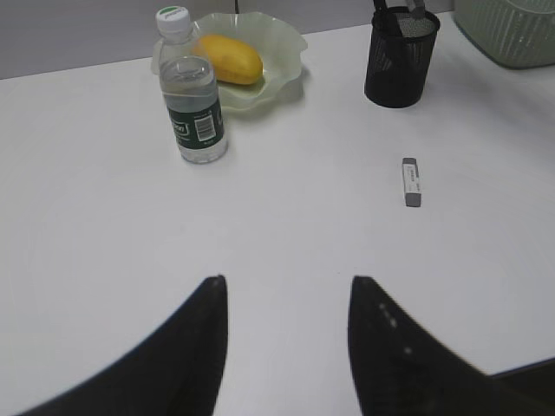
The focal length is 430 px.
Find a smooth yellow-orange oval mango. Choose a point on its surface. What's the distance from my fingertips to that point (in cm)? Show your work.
Where the fingertips would meet: pixel (286, 305), depth ≈ 12.0 cm
Smooth yellow-orange oval mango: pixel (236, 61), depth ≈ 57.9 cm
Ahead = object depth - fingertip depth = 57.9 - 12.0 = 45.9 cm
Right of the fingertips ≈ -5.9 cm
Down from the fingertips ≈ -21.1 cm
Straight-line distance = √(ahead² + right² + down²) = √(45.9² + (-5.9)² + (-21.1)²) = 50.9 cm
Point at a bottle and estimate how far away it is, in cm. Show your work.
Pixel: (187, 77)
Edge pixels: (161, 89), (215, 79)
Span in the image = √((215 - 161)² + (89 - 79)²) = 55 px
Physical span ≈ 5.5 cm
Depth = focal length × physical span / span in the image = 430 × 5.5 / 55 = 43.0 cm
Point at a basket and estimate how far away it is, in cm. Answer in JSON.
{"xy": [513, 30], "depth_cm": 57.4}
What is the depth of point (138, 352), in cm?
8.0
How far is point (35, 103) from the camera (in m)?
0.60
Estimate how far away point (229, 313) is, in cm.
37.7
